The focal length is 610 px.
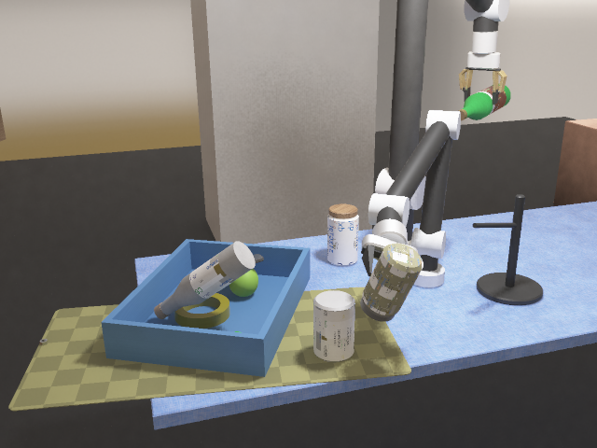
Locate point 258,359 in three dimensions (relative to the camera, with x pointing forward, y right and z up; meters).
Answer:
(1.043, -0.068, -0.232)

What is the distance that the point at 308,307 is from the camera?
1.284 m

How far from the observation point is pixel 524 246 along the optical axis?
157.6 centimetres

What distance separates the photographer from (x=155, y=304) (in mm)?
1274

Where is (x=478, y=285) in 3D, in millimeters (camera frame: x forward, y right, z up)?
(1343, 398, -135)

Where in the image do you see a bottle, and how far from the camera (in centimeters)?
(483, 104), 176.7 centimeters

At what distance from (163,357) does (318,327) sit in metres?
0.281

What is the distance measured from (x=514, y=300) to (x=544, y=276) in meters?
0.180

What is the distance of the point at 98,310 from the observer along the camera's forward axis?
1284 millimetres

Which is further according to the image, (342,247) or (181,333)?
(342,247)

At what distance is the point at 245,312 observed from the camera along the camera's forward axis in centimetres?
126.2

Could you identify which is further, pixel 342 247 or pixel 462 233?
pixel 462 233

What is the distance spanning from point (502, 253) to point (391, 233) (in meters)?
0.583

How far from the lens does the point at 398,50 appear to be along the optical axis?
1.383m

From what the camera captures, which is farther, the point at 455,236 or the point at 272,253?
the point at 455,236

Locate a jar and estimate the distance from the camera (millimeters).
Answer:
(391,282), 969 millimeters

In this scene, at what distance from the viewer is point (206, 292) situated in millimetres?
1157

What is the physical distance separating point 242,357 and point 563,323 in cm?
64.5

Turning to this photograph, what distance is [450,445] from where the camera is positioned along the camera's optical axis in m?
1.858
